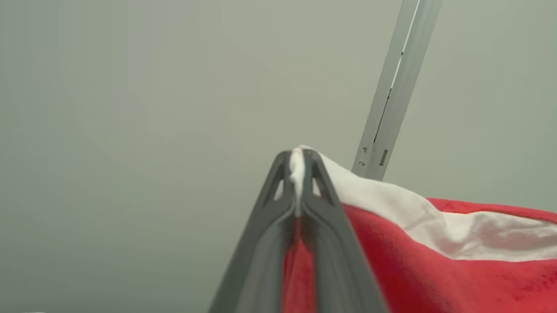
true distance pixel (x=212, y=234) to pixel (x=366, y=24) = 45.8 centimetres
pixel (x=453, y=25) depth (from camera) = 54.2 centimetres
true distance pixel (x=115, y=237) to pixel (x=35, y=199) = 13.6 centimetres
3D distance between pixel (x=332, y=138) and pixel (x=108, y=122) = 37.0 centimetres
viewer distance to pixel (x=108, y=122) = 47.9 centimetres
